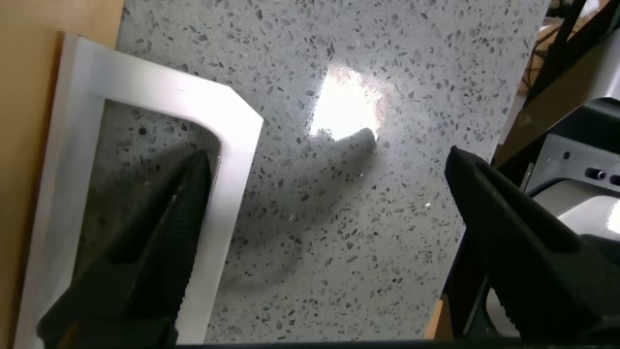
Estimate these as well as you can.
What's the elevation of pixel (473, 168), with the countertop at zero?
Measured up from the countertop, pixel (473, 168) is at 5.9 cm.
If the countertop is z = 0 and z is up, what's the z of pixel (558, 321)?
Pixel (558, 321) is 9.8 cm above the countertop.
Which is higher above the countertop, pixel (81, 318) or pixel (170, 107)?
Of pixel (81, 318) and pixel (170, 107), pixel (81, 318) is higher.
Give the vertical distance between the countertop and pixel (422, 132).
Measured up from the countertop, pixel (422, 132) is at 0.0 cm.
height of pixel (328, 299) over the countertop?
Relative to the countertop, the height of pixel (328, 299) is 0.0 cm.
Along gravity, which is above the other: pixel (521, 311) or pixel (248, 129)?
Of pixel (521, 311) and pixel (248, 129), pixel (521, 311) is higher.
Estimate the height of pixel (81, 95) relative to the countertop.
Relative to the countertop, the height of pixel (81, 95) is 2.8 cm.
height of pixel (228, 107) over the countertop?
Pixel (228, 107) is 3.3 cm above the countertop.
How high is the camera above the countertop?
The lens's height over the countertop is 14.2 cm.
